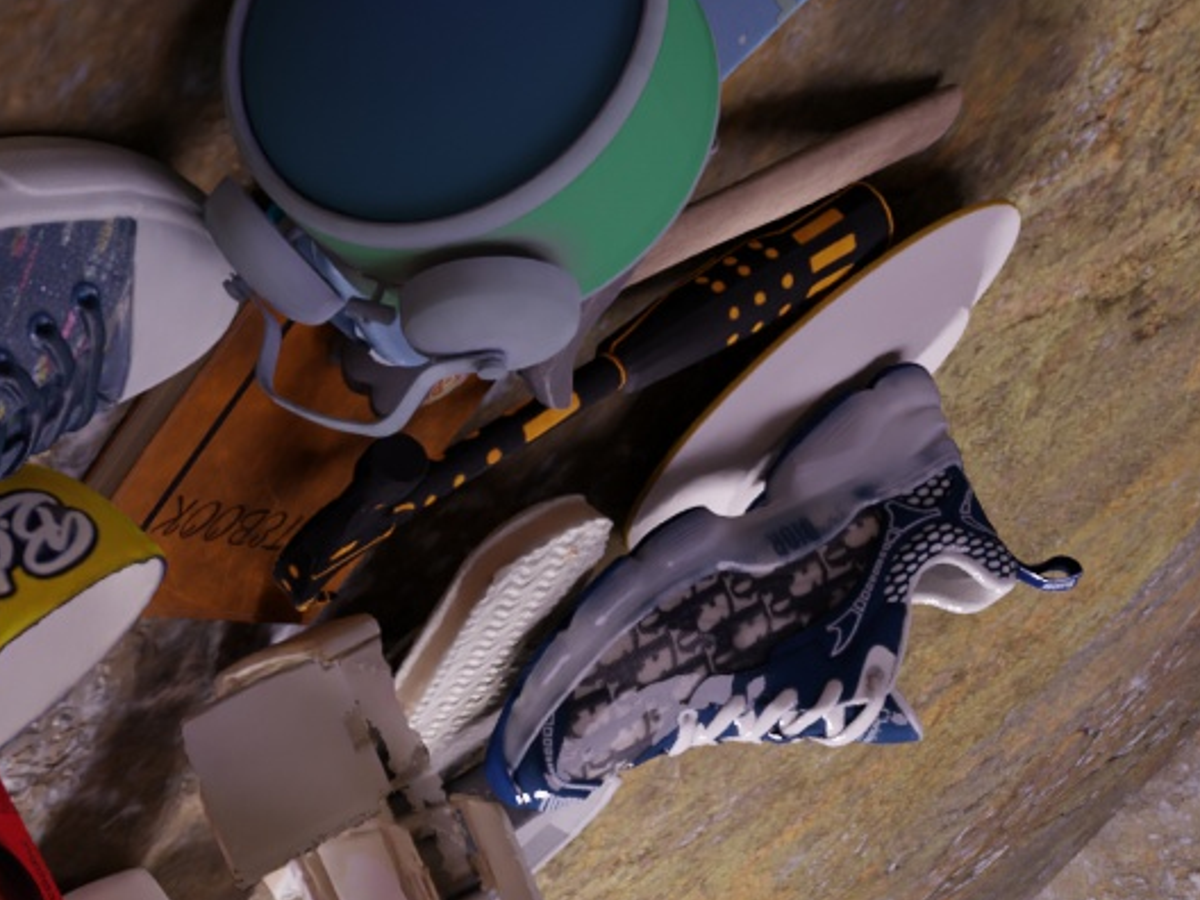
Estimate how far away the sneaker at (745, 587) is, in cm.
89.0
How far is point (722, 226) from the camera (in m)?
0.73
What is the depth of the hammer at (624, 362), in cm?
79.0
